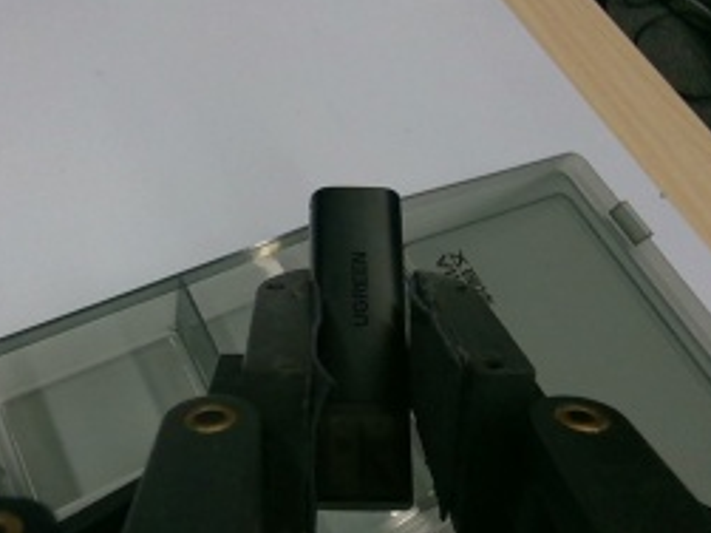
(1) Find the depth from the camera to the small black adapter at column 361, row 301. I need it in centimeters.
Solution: Its depth is about 9.4 centimeters.
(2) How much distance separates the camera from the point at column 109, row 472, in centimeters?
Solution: Roughly 18.6 centimeters.
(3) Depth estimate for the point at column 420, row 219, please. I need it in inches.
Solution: Somewhere near 9.4 inches.
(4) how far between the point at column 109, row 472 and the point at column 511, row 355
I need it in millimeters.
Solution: About 154 millimeters.
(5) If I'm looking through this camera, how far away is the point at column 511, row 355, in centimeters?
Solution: It's about 7.8 centimeters away.
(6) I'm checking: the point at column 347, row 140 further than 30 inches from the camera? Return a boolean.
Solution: false
